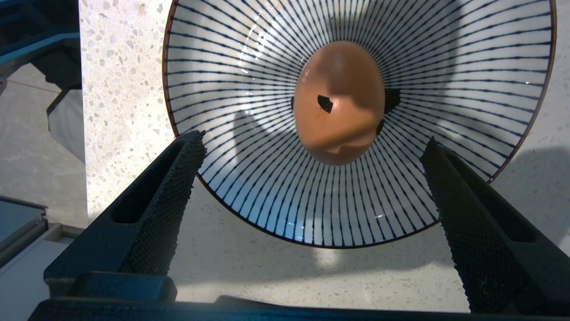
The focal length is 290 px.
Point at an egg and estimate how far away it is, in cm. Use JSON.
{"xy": [339, 90], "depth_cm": 12.0}
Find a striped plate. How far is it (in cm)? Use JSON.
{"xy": [462, 51], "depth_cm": 14.6}
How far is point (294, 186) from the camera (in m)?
0.18
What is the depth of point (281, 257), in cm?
22.1
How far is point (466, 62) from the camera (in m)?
0.15
